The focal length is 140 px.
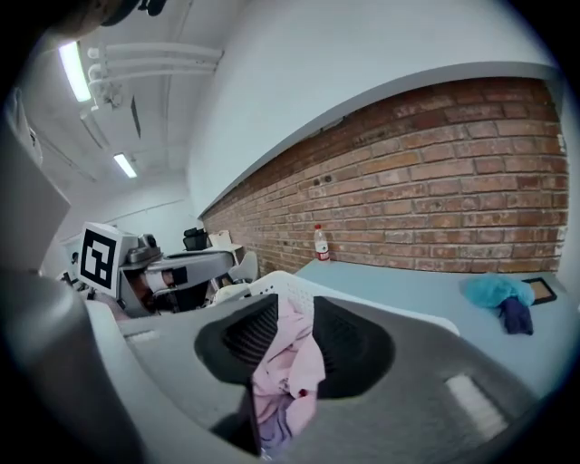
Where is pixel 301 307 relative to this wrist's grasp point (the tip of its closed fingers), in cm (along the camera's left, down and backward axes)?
(-2.9, 13.6, -19.2)

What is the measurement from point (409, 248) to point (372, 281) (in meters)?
0.199

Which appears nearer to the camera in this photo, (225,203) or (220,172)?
(220,172)

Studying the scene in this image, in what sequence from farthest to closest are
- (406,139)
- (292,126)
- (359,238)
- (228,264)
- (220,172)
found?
(220,172)
(359,238)
(292,126)
(406,139)
(228,264)

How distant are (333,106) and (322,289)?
1.829ft

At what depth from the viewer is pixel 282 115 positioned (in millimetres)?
532

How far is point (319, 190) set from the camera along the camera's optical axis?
0.688 metres

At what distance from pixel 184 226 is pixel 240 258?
3198mm

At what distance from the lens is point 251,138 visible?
737 mm

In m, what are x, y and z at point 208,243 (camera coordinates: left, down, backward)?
(2.177, 0.401, -3.276)

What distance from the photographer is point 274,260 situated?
123.8 cm

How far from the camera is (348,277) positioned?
1.865ft

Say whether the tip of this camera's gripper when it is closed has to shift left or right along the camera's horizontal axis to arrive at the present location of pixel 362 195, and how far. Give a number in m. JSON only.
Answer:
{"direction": "right", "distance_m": 0.310}

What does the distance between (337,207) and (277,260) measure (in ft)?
2.456

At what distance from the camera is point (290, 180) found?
31.82 inches

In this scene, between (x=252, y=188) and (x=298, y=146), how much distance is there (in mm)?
599

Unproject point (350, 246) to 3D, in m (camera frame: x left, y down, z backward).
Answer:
(-0.292, 0.095, -0.655)

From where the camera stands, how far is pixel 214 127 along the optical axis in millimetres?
1104

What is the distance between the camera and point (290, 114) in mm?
501

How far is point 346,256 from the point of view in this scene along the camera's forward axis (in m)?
0.683

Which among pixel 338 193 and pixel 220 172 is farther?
pixel 220 172

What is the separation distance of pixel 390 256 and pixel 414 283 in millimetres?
156

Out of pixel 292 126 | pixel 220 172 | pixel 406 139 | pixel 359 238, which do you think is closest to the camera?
pixel 406 139

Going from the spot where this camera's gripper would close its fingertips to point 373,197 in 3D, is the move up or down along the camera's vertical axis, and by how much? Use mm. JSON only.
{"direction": "up", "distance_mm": 180}

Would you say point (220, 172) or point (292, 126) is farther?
point (220, 172)

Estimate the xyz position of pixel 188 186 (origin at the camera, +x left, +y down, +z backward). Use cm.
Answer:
(320.5, -129.2, -356.2)

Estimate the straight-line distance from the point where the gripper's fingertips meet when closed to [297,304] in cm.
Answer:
24.0
